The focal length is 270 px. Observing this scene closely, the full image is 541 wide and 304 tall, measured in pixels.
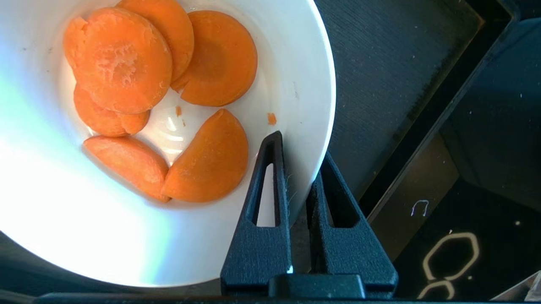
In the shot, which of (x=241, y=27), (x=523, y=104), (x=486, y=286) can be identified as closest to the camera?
(x=241, y=27)

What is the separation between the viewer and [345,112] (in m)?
0.145

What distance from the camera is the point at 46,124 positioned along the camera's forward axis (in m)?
0.117

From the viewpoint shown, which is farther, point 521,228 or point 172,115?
point 521,228

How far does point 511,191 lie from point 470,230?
0.137 ft

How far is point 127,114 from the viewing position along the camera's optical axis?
11.7 centimetres

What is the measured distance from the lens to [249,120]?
14.0 centimetres

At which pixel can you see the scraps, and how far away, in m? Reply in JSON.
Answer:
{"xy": [178, 111], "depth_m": 0.132}

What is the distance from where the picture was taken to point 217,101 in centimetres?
13.1

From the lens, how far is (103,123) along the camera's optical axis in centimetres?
12.3

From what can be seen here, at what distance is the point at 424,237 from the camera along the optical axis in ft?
0.665

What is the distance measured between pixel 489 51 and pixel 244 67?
13.4 cm

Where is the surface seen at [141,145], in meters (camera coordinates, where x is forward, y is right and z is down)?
(0.132, -0.064, -0.004)

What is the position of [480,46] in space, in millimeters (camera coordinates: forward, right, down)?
(147, 115, -59)

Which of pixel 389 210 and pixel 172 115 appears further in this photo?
pixel 389 210

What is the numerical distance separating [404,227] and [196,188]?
0.149 m

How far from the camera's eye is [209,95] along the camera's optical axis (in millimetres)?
129

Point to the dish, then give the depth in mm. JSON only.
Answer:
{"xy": [147, 237], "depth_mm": 129}

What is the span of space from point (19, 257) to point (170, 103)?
0.113m
